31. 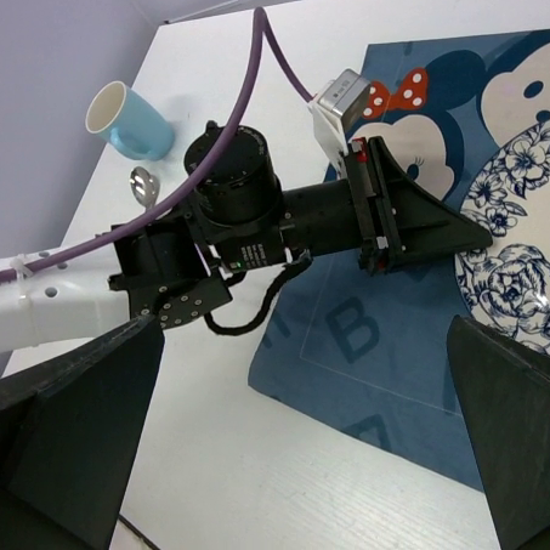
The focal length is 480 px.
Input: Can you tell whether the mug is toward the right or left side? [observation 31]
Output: left
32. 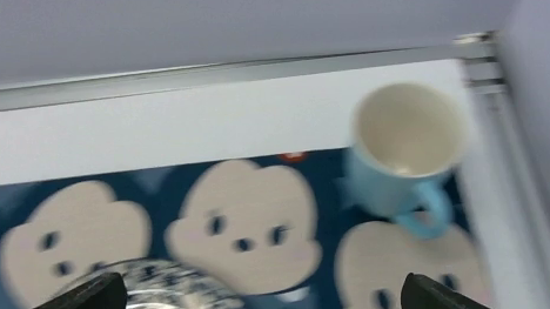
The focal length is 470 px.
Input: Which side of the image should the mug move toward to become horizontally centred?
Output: left
